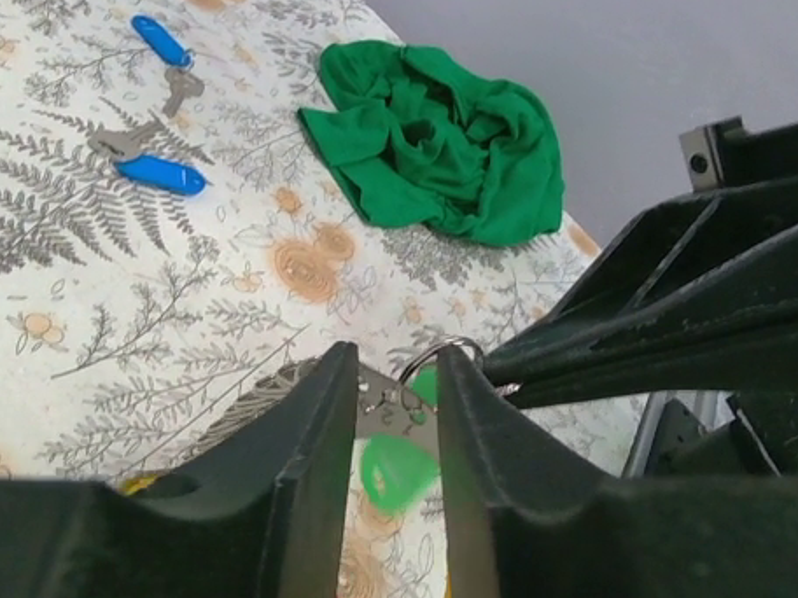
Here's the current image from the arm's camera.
I'm trying to figure out where the blue-tagged key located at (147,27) is compared to the tips of the gripper fingers. Can you give me x, y, z in centimeters? The axes follow the camera: x right, y down, z forward. -> (-16.8, -18.0, 29.4)
